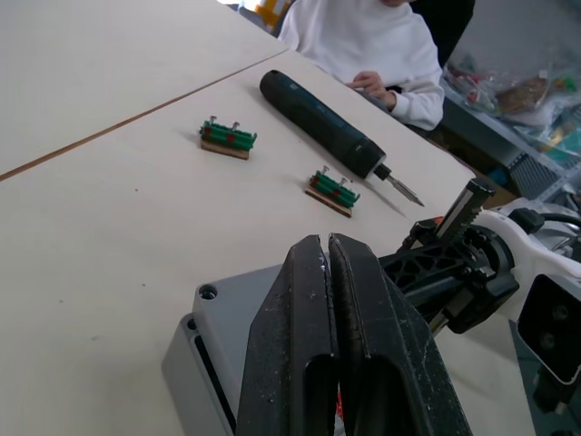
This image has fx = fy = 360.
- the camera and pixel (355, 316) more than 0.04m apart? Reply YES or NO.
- YES
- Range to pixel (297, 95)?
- 0.396m
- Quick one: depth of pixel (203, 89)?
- 0.363m
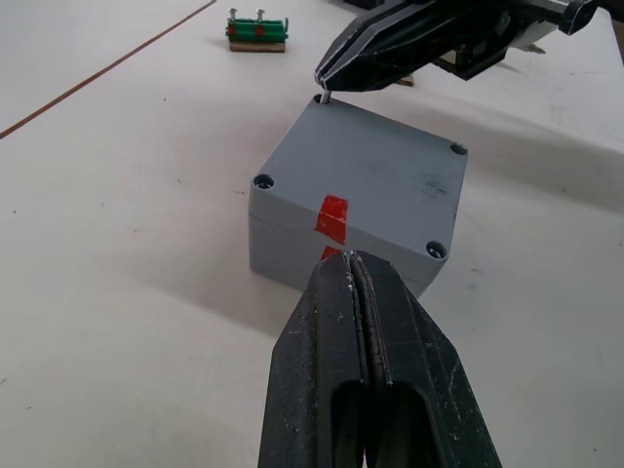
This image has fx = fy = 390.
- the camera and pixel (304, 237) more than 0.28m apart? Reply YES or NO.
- NO
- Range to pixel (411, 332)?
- 0.065m
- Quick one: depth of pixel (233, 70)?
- 0.276m
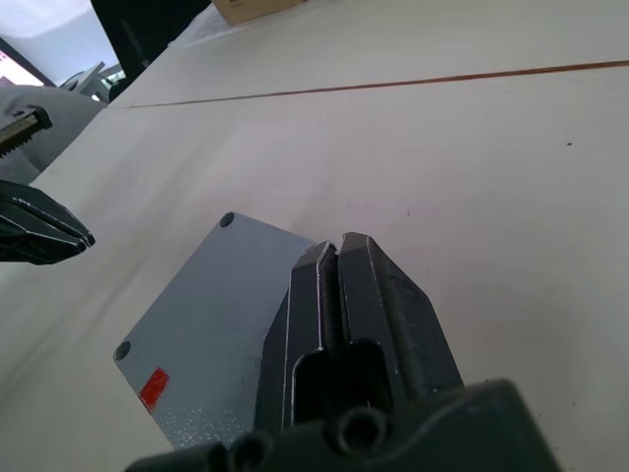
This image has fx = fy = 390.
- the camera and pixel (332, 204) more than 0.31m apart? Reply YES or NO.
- NO
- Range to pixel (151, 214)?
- 0.279m
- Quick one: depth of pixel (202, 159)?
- 0.281m
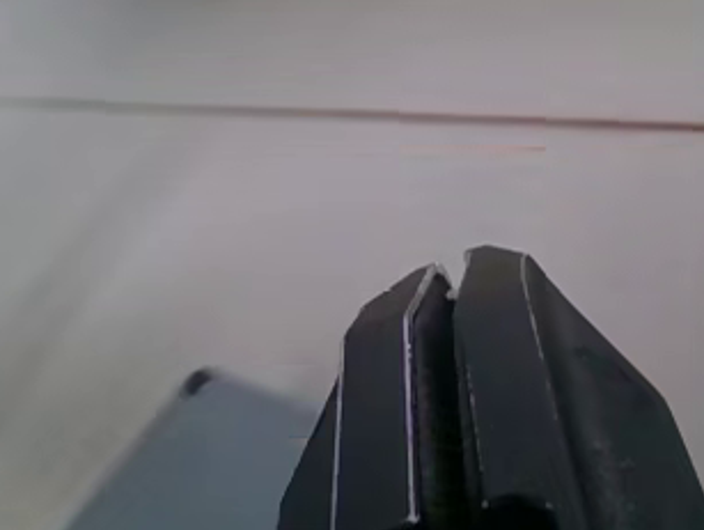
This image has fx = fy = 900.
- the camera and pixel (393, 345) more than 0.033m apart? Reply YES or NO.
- YES
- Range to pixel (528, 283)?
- 0.082m
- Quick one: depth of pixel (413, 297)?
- 0.087m
